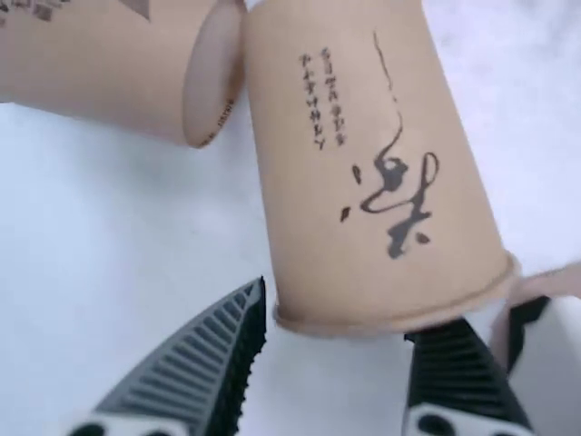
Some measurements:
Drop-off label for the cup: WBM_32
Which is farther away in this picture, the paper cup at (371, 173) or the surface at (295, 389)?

The surface at (295, 389)

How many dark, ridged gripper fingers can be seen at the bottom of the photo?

Two

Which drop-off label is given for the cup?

WBM_32

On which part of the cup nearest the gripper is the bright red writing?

The writing is black, not red.

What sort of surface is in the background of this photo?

It is a plain, pale white surface.

